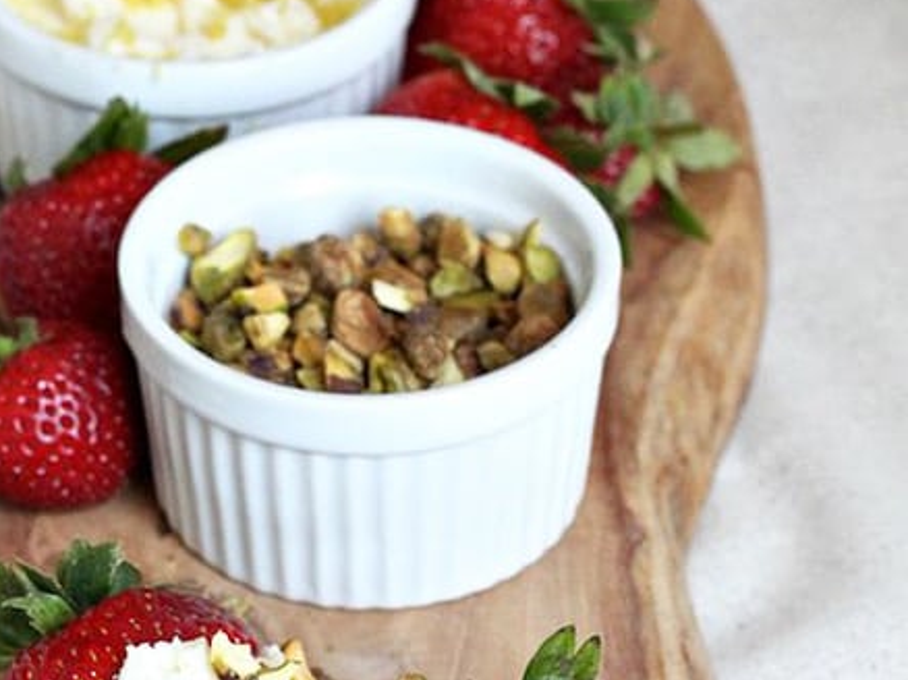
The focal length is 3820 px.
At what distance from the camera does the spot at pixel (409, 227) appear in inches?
27.6 inches.
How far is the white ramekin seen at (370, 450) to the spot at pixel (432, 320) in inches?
1.4 inches.
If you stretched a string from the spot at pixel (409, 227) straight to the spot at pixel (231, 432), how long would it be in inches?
2.4 inches.
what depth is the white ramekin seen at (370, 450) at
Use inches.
26.0 inches.
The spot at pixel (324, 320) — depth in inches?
27.0 inches.
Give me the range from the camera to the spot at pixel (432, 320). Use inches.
26.9 inches.
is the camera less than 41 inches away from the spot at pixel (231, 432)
Yep.
